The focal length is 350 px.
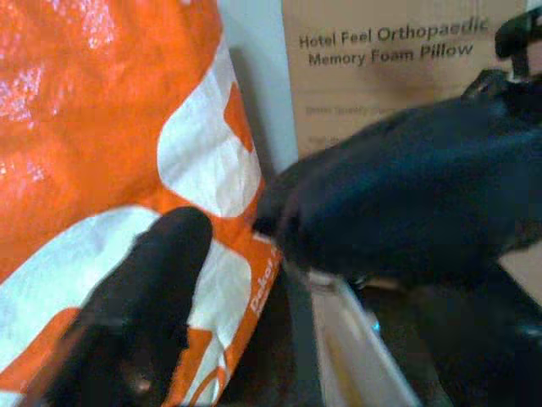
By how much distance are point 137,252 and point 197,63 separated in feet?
0.67

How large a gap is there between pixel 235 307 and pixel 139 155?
176 millimetres

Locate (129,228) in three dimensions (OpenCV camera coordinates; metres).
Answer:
(-0.092, 0.015, 0.218)

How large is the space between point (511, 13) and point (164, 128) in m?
0.25

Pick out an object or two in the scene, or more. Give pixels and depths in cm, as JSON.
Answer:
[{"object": "orange-and-white woven plastic bag", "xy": [102, 128], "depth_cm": 19.4}]

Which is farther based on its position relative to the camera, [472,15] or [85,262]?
[472,15]

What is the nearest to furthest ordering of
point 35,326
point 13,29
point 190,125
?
point 13,29
point 35,326
point 190,125

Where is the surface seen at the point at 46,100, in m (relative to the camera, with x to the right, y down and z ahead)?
(-0.114, -0.052, 0.171)

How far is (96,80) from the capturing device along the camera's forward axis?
188mm

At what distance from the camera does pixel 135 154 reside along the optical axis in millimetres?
213

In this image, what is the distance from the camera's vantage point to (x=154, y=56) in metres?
0.21

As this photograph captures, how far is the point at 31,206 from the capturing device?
0.571 ft

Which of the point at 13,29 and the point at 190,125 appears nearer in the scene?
the point at 13,29

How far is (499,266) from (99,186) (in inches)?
7.68

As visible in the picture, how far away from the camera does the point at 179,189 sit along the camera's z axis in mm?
247

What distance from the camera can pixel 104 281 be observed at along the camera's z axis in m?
0.07

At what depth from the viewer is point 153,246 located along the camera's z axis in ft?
0.26

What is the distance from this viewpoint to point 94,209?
198 millimetres
